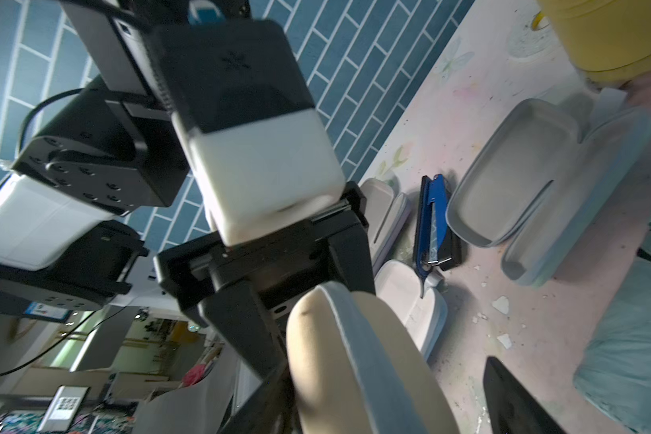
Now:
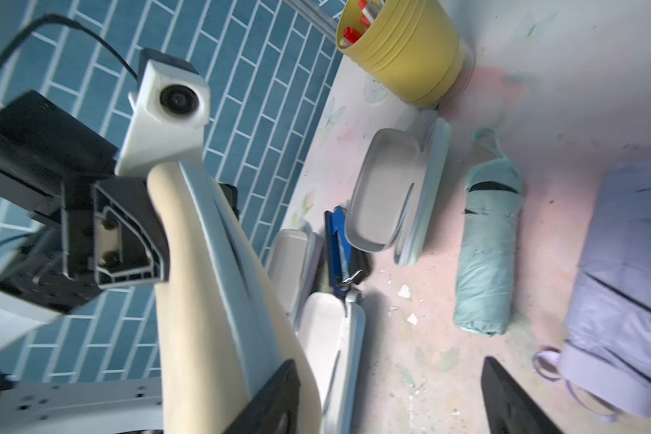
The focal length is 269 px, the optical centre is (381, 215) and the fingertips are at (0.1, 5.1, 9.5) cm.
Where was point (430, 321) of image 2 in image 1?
[530, 355]
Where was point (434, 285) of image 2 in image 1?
[548, 317]
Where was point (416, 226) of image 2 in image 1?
[556, 247]
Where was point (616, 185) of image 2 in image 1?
out of view
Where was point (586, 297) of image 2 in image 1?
out of view
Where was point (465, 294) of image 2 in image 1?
[611, 366]
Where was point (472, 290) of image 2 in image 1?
[625, 367]
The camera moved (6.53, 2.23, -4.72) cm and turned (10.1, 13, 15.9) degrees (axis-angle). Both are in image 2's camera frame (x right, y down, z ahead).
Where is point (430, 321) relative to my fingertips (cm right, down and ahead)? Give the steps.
Match in image 1: (530, 355)
Lens distortion: small
With the camera's turn undone = (530, 355) rotated by (-10.1, -13, -15.9) degrees = (505, 362)
Shift in x = 505 - 430 = 75 px
Pixels from centre = 505 - 381 = 124 px
Depth = (focal length × move right - pixels from centre × move ahead) / shift = (269 × 6.53 - 124 × (-4.72)) / 75 = (1756.57 - (-585.28)) / 75 = 2341.85 / 75 = 31.2 cm
Right of the camera ≈ 5.6 cm
Down from the camera ≈ 11.4 cm
Offset = (right, down, depth) - fingertips = (5.6, 11.4, 31.2) - (0.1, 5.1, 9.5) = (5.5, 6.3, 21.7) cm
Is that point where the fingertips would close? no
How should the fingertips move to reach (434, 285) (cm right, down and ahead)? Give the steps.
Match in image 1: (548, 317)
Lens distortion: small
With the camera's turn undone = (548, 317) rotated by (-10.1, -13, -15.9) degrees = (507, 318)
Shift in x = 507 - 434 = 73 px
Pixels from centre = 507 - 381 = 126 px
Depth = (focal length × move right - pixels from centre × move ahead) / shift = (269 × 6.53 - 126 × (-4.72)) / 73 = (1756.57 - (-594.72)) / 73 = 2351.29 / 73 = 32.2 cm
Right of the camera ≈ 6.3 cm
Down from the camera ≈ 7.8 cm
Offset = (right, down, depth) - fingertips = (6.3, 7.8, 32.2) - (0.1, 5.1, 9.5) = (6.2, 2.7, 22.7) cm
Is that point where the fingertips would close? no
